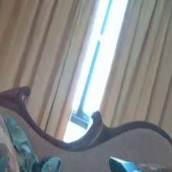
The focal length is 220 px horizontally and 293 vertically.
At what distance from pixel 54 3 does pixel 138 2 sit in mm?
998

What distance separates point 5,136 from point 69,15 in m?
1.492

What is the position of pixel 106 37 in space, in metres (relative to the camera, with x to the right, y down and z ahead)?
(0.212, -0.404, 2.560)

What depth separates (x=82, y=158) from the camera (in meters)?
1.622

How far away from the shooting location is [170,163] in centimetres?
195.2

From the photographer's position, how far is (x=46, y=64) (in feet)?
6.963

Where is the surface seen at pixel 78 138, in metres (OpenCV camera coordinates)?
(-0.059, 0.299, 1.693)

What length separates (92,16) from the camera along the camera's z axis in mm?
2319

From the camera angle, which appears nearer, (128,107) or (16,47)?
(16,47)

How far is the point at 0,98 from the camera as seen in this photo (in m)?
1.478

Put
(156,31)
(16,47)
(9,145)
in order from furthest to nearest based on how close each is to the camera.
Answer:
1. (156,31)
2. (16,47)
3. (9,145)

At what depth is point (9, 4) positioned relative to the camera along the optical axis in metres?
2.049

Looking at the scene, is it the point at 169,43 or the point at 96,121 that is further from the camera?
the point at 169,43

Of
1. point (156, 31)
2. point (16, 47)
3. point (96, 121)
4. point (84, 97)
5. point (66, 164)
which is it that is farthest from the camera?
point (156, 31)

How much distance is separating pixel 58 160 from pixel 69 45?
119.4cm

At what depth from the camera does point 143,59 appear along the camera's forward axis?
2584 mm

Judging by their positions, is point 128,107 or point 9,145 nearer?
point 9,145

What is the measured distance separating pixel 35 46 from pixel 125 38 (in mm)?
1008

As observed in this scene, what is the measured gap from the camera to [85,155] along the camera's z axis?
5.385ft

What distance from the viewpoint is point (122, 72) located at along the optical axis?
2478mm

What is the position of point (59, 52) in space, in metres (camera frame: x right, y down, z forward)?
(-0.263, -0.246, 2.182)

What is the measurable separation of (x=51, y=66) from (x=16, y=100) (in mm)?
672

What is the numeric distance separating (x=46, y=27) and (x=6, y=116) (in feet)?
3.135
